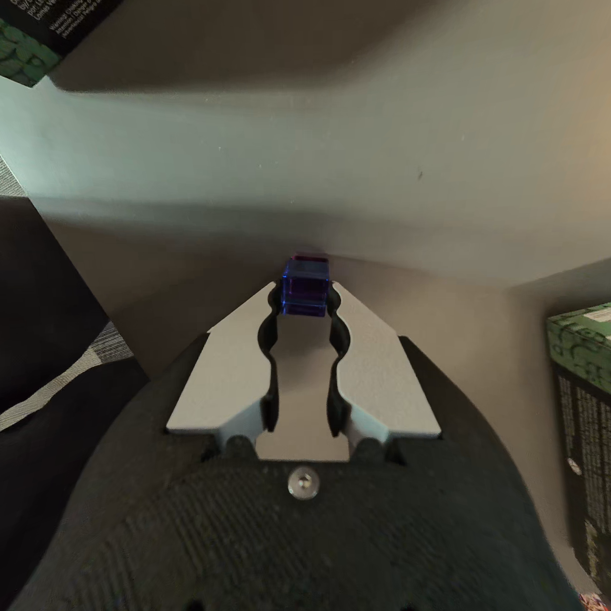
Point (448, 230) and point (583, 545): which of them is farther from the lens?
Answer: point (583, 545)
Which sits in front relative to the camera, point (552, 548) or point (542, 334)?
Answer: point (542, 334)
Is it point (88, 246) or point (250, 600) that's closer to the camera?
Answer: point (250, 600)
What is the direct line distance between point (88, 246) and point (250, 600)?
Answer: 24.5 cm
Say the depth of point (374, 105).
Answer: 15.3 cm
